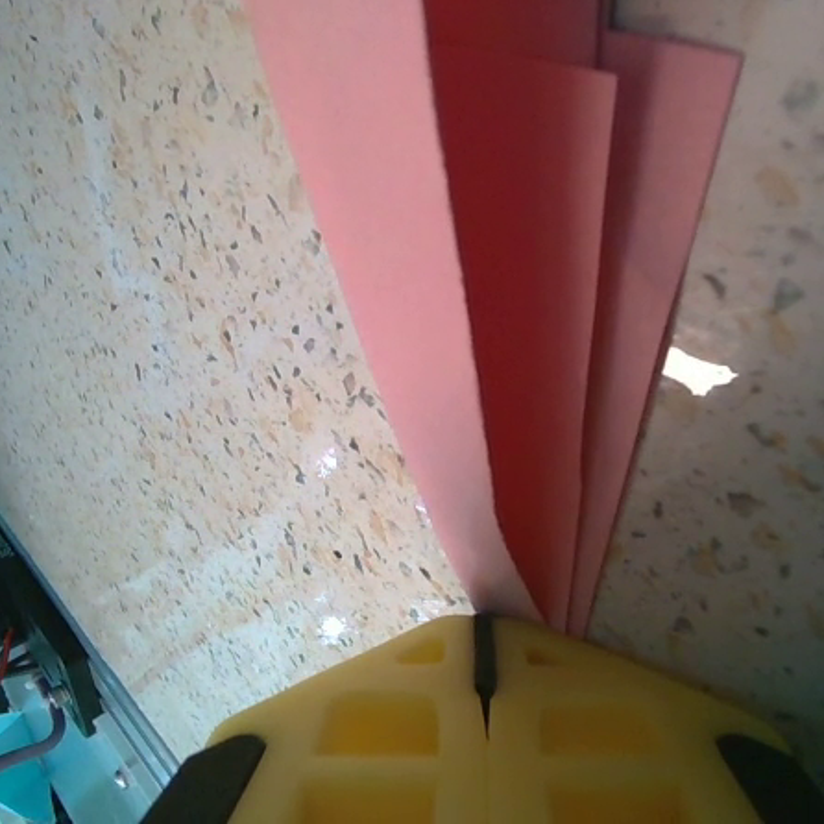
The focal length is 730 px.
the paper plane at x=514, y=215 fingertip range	6 cm
